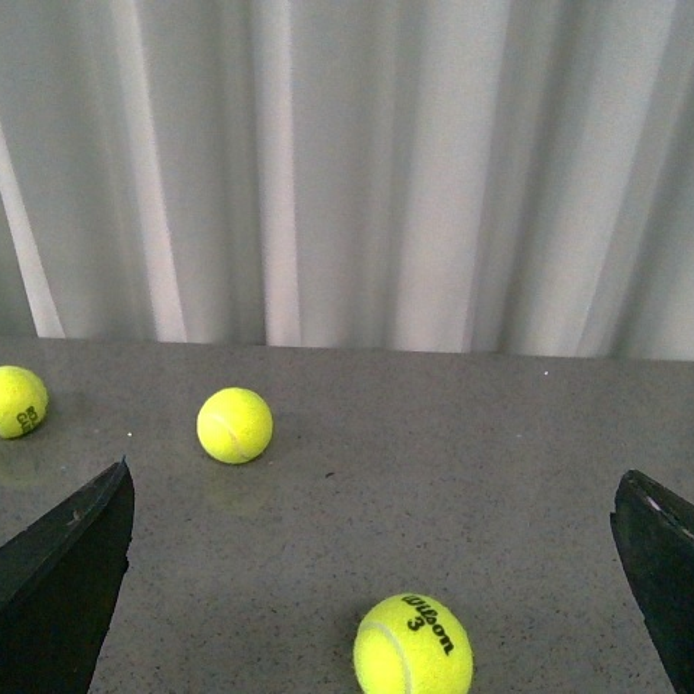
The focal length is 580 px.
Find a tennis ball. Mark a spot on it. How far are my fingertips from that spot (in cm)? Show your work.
Where the fingertips would meet: pixel (362, 483), depth ≈ 10.0 cm
Tennis ball: pixel (411, 642), depth ≈ 31.4 cm
Ahead = object depth - fingertip depth = 31.4 - 10.0 = 21.4 cm
Right of the fingertips ≈ 4.4 cm
Down from the fingertips ≈ 13.6 cm
Straight-line distance = sqrt(ahead^2 + right^2 + down^2) = sqrt(21.4^2 + 4.4^2 + 13.6^2) = 25.7 cm
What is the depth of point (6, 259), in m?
0.723
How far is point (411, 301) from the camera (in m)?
0.703
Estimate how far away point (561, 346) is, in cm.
71.8
